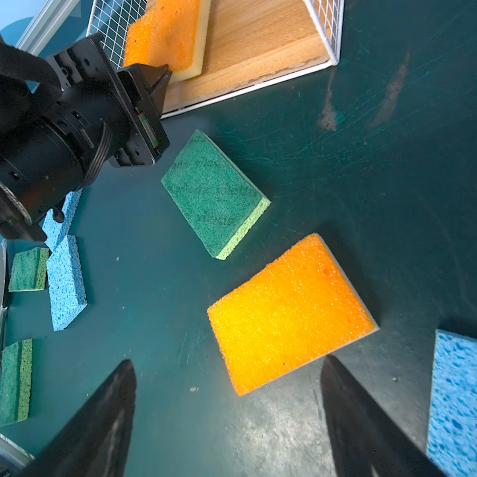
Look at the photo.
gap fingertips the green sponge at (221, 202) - 172 millimetres
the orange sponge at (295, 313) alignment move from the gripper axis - 53 millimetres right, 53 millimetres down
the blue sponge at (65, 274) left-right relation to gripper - left
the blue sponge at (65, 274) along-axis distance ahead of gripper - 281 millimetres
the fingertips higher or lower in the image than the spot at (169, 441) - higher
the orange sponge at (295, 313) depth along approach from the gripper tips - 85 millimetres
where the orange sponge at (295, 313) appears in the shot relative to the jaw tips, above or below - above
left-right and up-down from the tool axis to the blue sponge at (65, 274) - 248 millimetres left, 166 millimetres down
